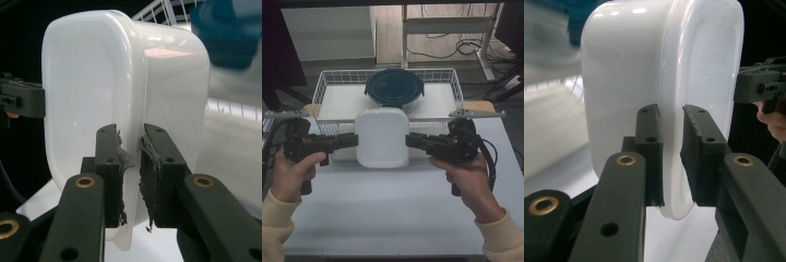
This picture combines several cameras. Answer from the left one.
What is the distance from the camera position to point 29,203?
530 millimetres

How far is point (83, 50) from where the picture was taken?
14.0 cm

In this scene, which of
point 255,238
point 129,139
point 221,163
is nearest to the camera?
point 255,238

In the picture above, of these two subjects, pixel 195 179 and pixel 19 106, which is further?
pixel 19 106

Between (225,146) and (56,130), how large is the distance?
1.092 ft

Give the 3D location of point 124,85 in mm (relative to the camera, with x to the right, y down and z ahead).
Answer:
(-4, -21, 110)

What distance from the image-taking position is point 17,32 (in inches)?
37.06

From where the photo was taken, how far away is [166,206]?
79mm

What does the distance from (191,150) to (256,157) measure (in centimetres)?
26.9

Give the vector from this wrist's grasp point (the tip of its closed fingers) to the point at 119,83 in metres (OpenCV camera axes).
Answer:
(-0.004, -0.029, 0.001)

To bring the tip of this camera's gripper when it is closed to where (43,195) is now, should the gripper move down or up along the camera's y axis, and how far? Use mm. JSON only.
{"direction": "down", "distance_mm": 144}

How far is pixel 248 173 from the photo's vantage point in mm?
380

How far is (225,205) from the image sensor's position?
2.48 inches

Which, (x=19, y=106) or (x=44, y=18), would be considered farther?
(x=44, y=18)

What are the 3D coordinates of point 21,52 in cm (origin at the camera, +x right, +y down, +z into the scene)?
(-47.4, -33.8, 98.4)

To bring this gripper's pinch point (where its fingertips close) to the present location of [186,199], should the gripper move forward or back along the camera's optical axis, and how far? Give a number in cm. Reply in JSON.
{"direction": "back", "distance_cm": 4.3}

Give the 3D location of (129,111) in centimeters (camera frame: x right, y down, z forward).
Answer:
(-0.1, -0.9, 10.7)

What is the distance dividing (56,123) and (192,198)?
14.6 cm

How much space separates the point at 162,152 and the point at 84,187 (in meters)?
0.030

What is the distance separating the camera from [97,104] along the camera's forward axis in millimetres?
141

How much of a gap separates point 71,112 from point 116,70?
6.9 centimetres

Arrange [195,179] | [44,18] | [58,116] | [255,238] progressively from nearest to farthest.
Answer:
1. [255,238]
2. [195,179]
3. [58,116]
4. [44,18]

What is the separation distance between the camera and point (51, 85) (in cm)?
18.2

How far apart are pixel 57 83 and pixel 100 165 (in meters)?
0.121

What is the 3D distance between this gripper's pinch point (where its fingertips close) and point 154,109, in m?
0.031

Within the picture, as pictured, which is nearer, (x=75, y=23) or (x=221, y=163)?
(x=75, y=23)

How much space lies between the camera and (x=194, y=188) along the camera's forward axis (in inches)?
2.73
